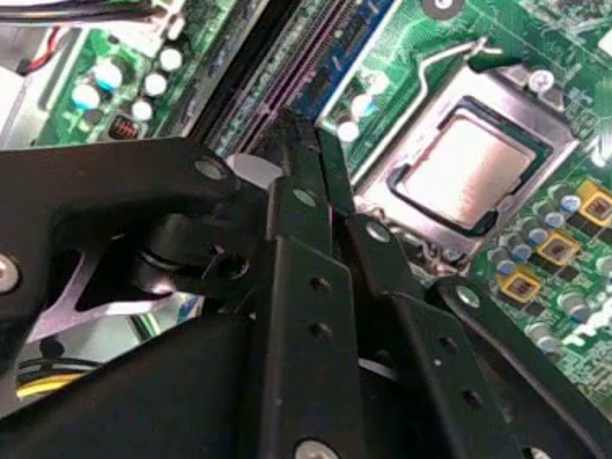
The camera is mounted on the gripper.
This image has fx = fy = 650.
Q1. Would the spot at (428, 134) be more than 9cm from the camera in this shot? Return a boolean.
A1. True

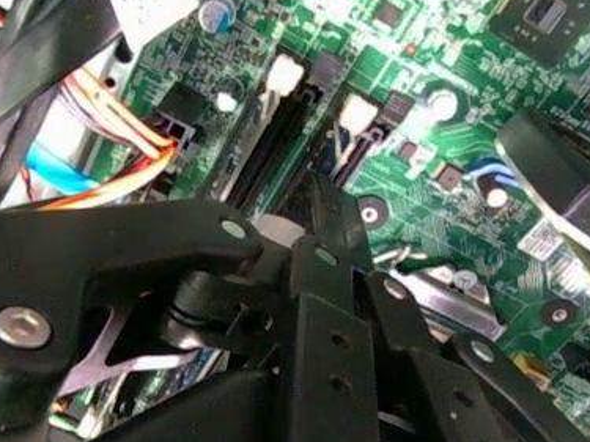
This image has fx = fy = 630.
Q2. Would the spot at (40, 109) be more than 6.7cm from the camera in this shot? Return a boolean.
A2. True

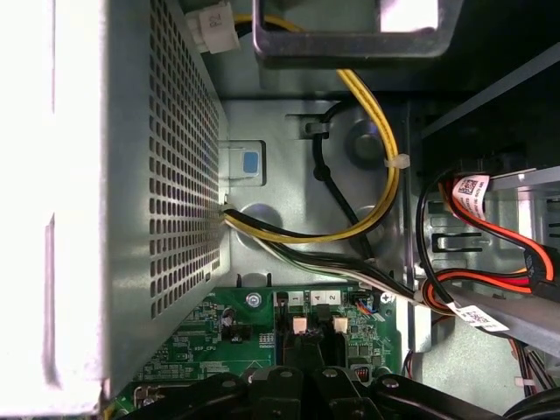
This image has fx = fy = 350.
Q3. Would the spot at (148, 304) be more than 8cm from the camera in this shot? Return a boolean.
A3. False

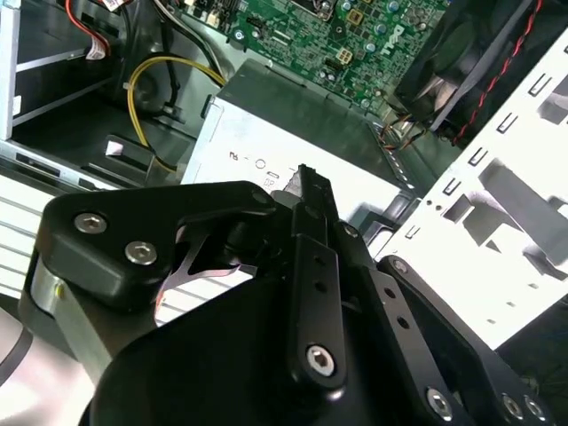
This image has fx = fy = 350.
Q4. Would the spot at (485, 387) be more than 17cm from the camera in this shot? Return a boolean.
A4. False

